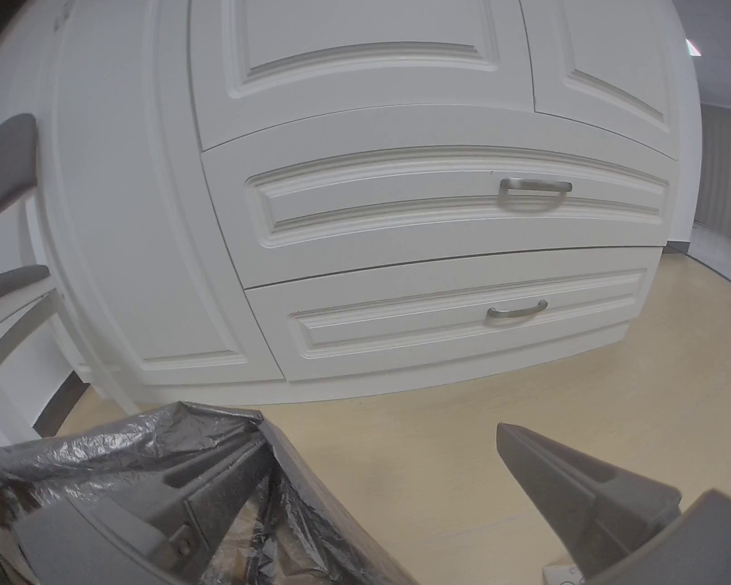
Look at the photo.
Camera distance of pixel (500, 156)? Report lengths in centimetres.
22.7 centimetres
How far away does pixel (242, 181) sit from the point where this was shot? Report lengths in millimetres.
244 millimetres
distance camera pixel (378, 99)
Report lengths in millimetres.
209 millimetres
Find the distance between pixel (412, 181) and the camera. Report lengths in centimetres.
24.7 centimetres
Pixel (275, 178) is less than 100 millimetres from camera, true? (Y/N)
N
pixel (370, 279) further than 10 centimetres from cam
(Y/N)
Y
